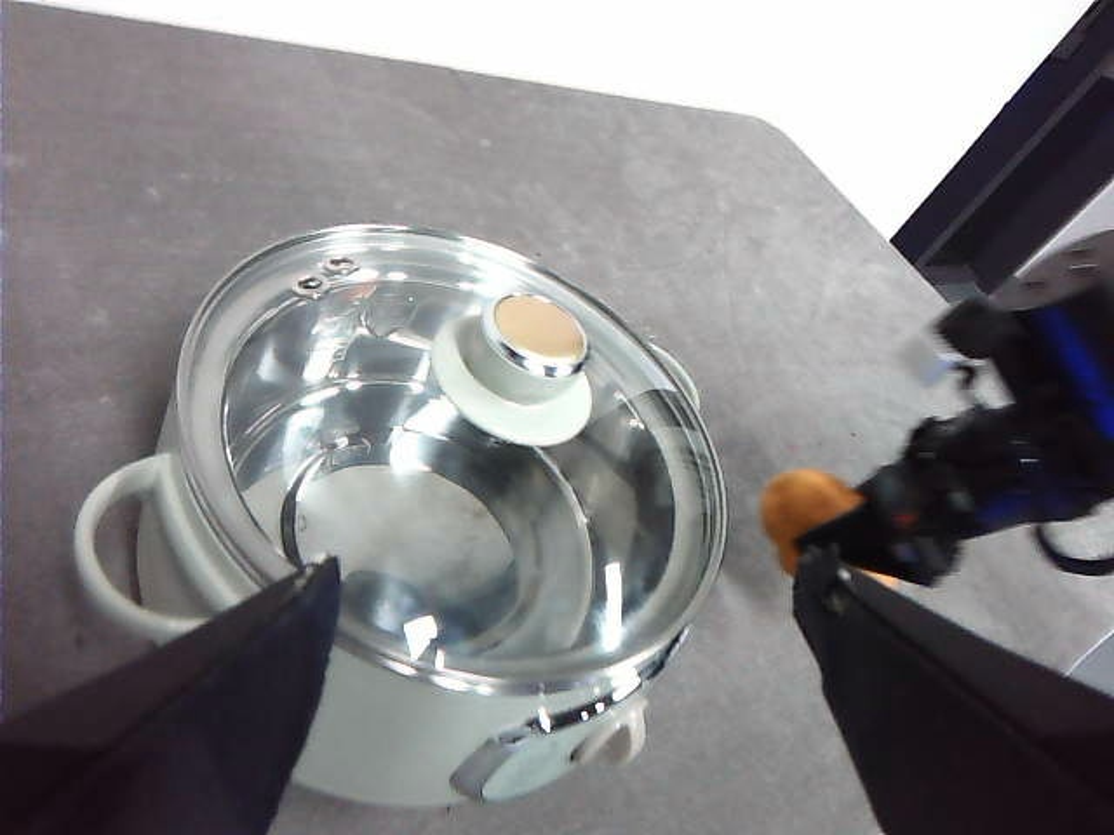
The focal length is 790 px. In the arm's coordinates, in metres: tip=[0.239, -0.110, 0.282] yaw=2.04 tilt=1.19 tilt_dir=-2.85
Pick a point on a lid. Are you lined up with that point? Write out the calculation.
Lid: pixel (455, 453)
Spot straight below the gripper: below the image
Offset right in the image ≈ 0.025 m
Offset up in the image ≈ 0.225 m
Image right, in the arm's axes = (cos(yaw), sin(yaw)) = (cos(2.04), sin(2.04)) = (-0.452, 0.892)
Image up, in the arm's axes = (-sin(yaw), cos(yaw)) = (-0.892, -0.452)
Move = offset right * image right + offset up * image up = 0.025 * (-0.452, 0.892) + 0.225 * (-0.892, -0.452) = (-0.212, -0.079) m
Goal = tip + move = (0.239, -0.110) + (-0.212, -0.079) = (0.027, -0.189) m
Distance to move = sqrt((-0.212)^2 + (-0.079)^2) = 0.226 m
Lined up (within 0.02 m)? 0.226 >= 0.02, so no
